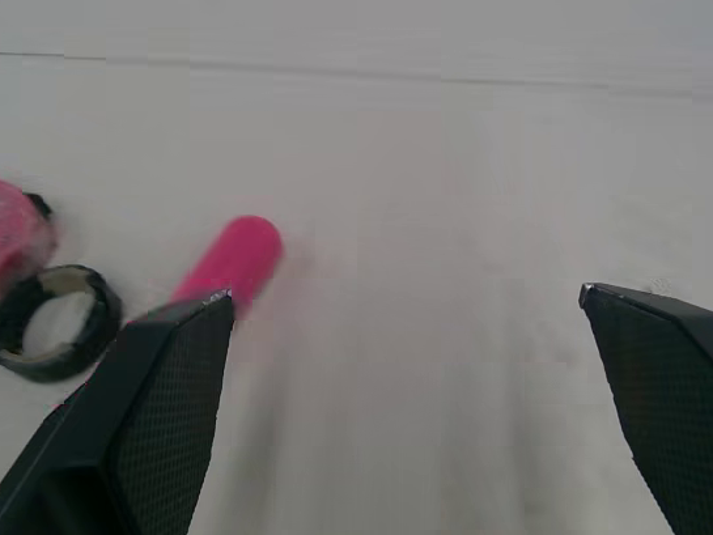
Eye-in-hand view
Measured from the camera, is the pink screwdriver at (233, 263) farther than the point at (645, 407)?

yes

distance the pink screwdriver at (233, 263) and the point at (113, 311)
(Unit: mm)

~52 millimetres

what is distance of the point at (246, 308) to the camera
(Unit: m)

The depth is 0.187 metres.

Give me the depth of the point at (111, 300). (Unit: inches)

Depth: 7.7 inches.

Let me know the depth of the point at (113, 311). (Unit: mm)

Approximately 193 millimetres.

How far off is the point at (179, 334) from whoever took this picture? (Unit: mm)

It's roughly 74 millimetres from the lens.

